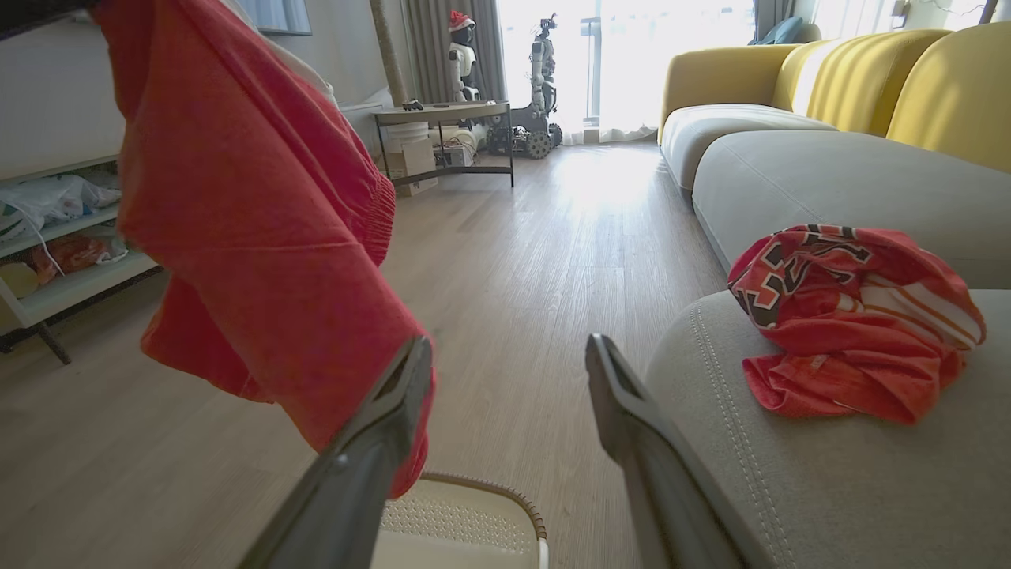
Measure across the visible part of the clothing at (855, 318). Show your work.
True size ≈ 13.2 cm
Edges: (850, 413), (861, 229)
Size in the image = √((861 - 850)² + (413 - 229)²) = 184 px
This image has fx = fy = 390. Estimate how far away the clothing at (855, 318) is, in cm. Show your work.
Depth = focal length × true size / size in the image = 390 × 13.2 / 184 = 28.0 cm
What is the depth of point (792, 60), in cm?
220.6
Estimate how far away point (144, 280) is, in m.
1.620
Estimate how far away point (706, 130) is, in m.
1.660
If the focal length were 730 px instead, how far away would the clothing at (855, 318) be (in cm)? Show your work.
Depth = focal length × true size / size in the image = 730 × 13.2 / 184 = 52.4 cm
